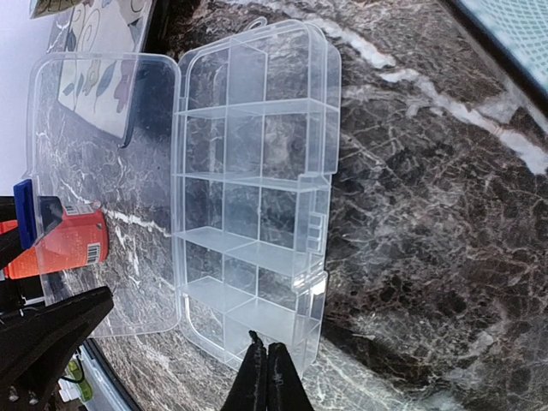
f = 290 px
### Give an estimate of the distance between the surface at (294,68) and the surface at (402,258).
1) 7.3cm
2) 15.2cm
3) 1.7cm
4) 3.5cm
1)

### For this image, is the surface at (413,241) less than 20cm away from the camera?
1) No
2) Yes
2)

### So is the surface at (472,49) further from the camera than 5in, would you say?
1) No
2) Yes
1)

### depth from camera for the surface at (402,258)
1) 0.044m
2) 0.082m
2)

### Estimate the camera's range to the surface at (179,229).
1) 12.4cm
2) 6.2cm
1)

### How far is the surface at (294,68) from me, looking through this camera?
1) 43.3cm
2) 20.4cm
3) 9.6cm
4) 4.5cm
3)

